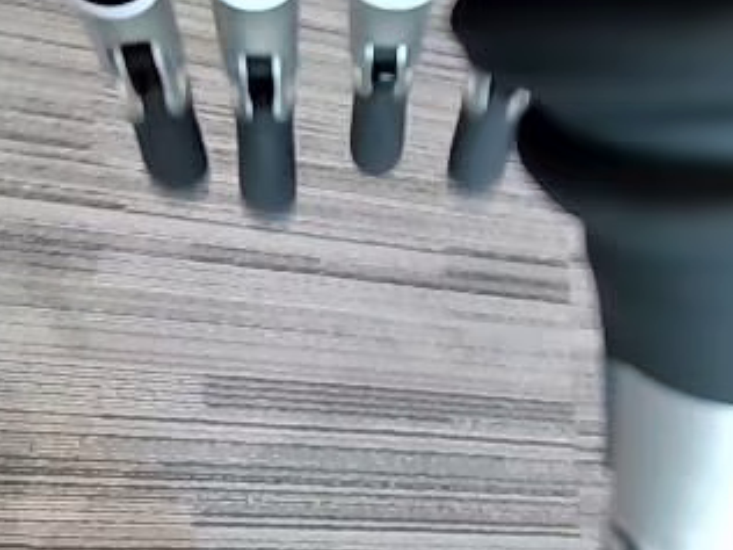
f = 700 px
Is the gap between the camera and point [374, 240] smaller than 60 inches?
yes
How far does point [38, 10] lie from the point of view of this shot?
Depth: 24.1 inches.
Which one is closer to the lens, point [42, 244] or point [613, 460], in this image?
Point [613, 460] is the nearer one.
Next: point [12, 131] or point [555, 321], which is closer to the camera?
Closer: point [12, 131]
